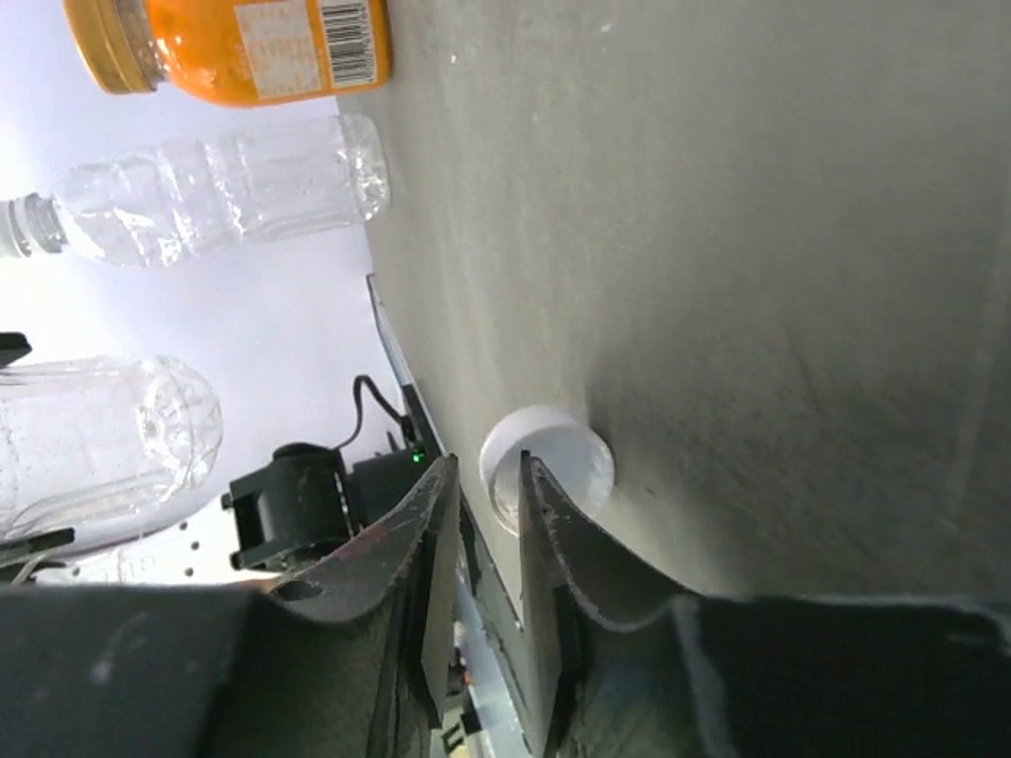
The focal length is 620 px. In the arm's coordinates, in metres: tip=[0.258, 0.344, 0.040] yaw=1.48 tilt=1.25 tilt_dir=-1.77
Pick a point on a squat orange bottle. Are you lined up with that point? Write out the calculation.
Squat orange bottle: at (244, 54)
Spot straight below the gripper: (592, 441)
Offset right in the picture ≈ -0.195 m
Offset up in the picture ≈ 0.042 m
Picture right, in the arm's axes = (cos(yaw), sin(yaw)) = (cos(1.48), sin(1.48)) = (0.091, 0.996)
Picture up, in the arm's axes = (-sin(yaw), cos(yaw)) = (-0.996, 0.091)
Move = offset right · picture right + offset up · picture up = -0.195 · (0.091, 0.996) + 0.042 · (-0.996, 0.091) = (-0.060, -0.190) m
Target = tip + move = (0.258, 0.344) + (-0.060, -0.190) = (0.198, 0.154) m
Distance to move = √((-0.060)² + (-0.190)²) = 0.199 m
Lined up (within 0.02 m)? 0.199 ≥ 0.02, so no
